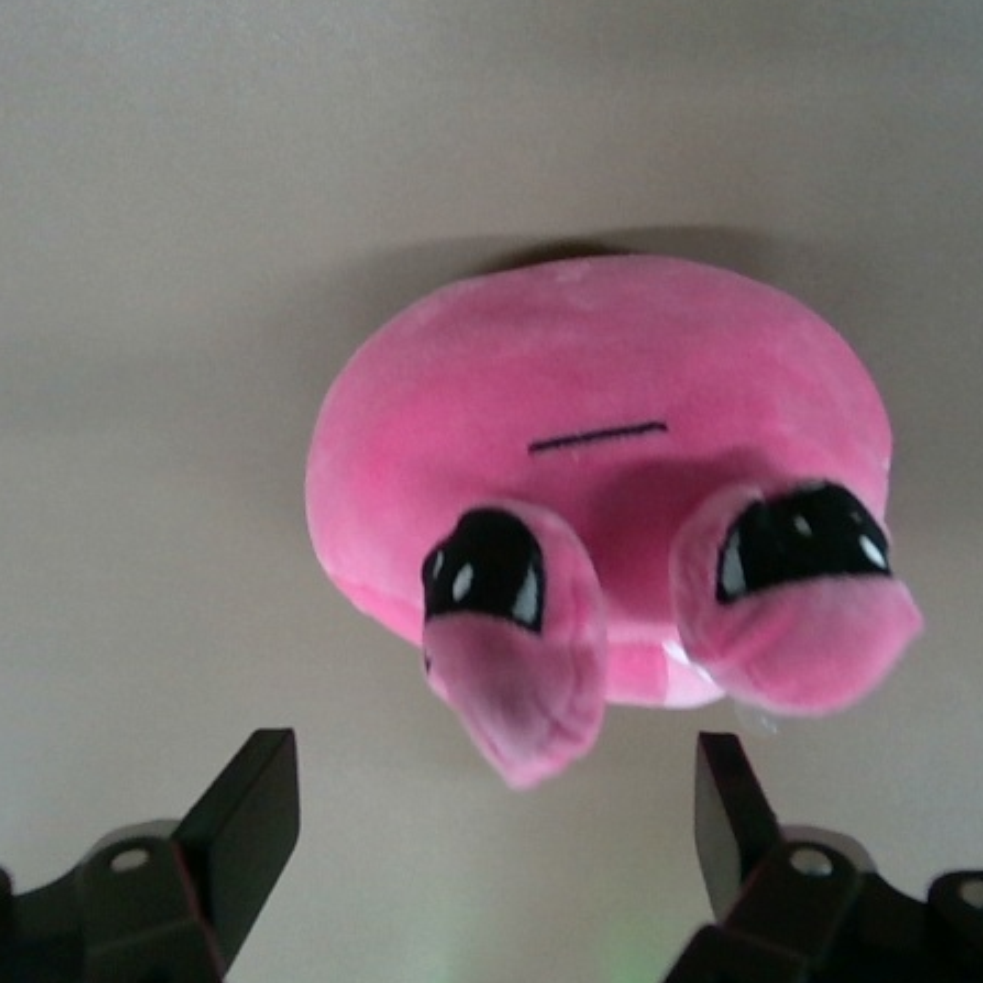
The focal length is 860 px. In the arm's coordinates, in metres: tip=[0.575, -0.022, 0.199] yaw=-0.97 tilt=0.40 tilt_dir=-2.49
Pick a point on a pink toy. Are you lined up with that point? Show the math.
Pink toy: pixel (597, 476)
Where the gripper would land: (495, 769)
Offset right in the picture ≈ 0.025 m
Offset up in the picture ≈ 0.031 m
Picture right, in the arm's axes = (cos(yaw), sin(yaw)) = (cos(-0.97), sin(-0.97)) = (0.565, -0.825)
Picture up, in the arm's axes = (-sin(yaw), cos(yaw)) = (0.825, 0.565)
Move = offset right * picture right + offset up * picture up = 0.025 * (0.565, -0.825) + 0.031 * (0.825, 0.565) = (0.040, -0.003) m
Target = tip + move = (0.575, -0.022) + (0.040, -0.003) = (0.615, -0.025) m
Distance to move = sqrt(0.040^2 + (-0.003)^2) = 0.040 m
Lined up (within 0.02 m)? 0.040 >= 0.02, so no
